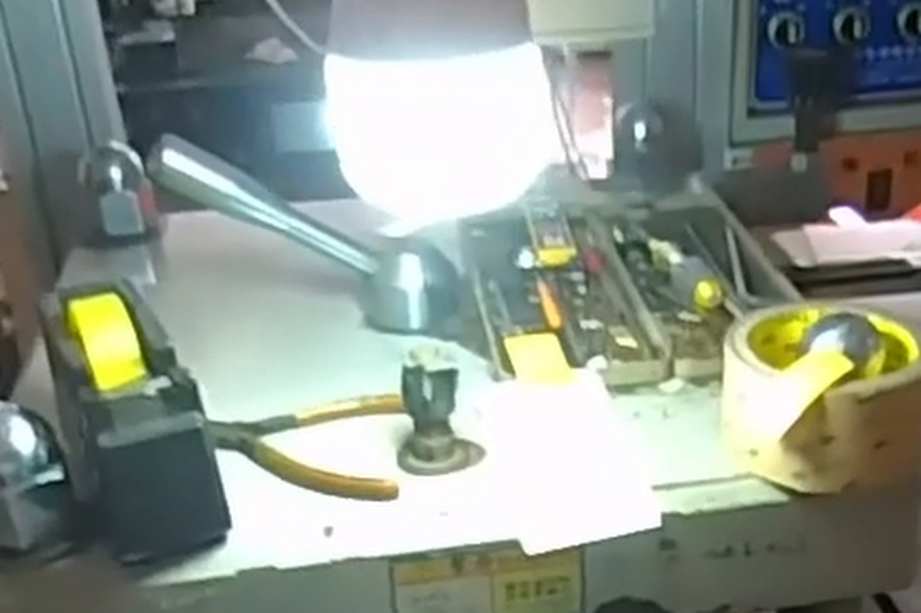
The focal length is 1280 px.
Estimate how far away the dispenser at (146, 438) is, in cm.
54.5
